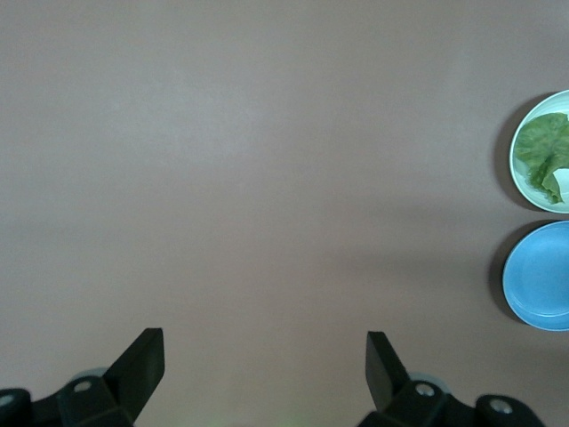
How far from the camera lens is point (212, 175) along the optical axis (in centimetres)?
61.2

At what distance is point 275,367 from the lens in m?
0.67

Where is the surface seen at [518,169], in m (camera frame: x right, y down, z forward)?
(0.392, -0.081, 0.578)

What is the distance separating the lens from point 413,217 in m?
0.61

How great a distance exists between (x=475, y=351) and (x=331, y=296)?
0.29 meters

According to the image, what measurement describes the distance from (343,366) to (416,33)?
605 millimetres

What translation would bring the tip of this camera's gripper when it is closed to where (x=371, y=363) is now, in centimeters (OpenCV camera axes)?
(4.5, -0.2, -2.3)

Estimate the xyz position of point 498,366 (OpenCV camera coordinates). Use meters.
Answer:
(0.398, 0.281, 0.644)

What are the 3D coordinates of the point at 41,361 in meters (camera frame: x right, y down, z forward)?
(-0.497, 0.291, 0.690)

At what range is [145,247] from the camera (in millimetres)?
640

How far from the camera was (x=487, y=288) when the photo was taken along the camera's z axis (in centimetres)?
62.1

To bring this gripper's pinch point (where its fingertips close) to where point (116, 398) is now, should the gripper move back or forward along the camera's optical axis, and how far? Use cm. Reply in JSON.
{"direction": "back", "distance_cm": 5.3}

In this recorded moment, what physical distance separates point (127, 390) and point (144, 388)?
0.01m

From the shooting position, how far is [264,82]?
1.906 feet

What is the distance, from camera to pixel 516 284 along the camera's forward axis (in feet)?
2.01

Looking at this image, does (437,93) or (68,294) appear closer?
(437,93)

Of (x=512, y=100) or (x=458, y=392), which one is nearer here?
(x=512, y=100)

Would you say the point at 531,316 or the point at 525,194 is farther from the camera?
the point at 531,316

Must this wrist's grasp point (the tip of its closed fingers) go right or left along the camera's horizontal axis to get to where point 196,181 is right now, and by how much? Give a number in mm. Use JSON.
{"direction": "left", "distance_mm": 153}

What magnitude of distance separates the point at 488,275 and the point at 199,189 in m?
0.54

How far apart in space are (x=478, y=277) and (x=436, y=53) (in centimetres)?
39.6

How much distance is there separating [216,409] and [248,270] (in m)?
0.30

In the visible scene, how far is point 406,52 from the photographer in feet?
1.84

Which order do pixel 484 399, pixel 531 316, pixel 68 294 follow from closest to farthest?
pixel 484 399, pixel 531 316, pixel 68 294

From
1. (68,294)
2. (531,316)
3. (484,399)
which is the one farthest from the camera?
(68,294)

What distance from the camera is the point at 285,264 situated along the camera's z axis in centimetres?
63.2

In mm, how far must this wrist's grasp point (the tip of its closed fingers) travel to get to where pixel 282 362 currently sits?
546
